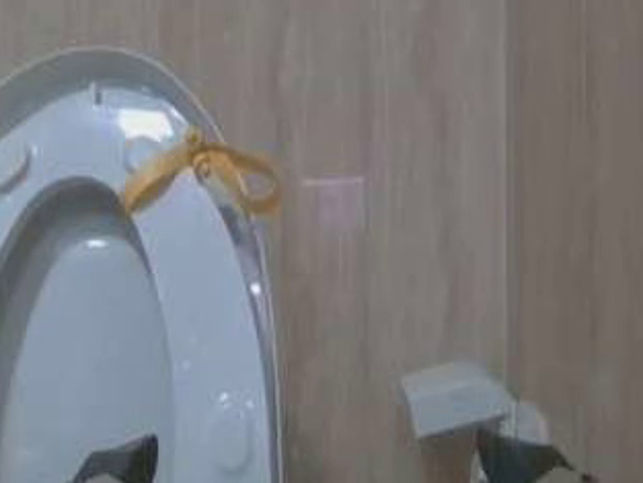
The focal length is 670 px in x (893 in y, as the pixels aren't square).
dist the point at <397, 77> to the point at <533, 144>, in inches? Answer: Roughly 7.7 inches.
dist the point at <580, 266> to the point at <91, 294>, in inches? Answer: Roughly 18.8 inches.
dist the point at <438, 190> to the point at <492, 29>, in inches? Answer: Roughly 7.0 inches.
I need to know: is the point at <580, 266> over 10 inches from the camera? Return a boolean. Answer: True
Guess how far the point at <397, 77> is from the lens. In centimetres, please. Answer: Roughly 89.8 centimetres.
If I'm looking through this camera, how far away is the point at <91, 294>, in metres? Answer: Roughly 0.631 metres.
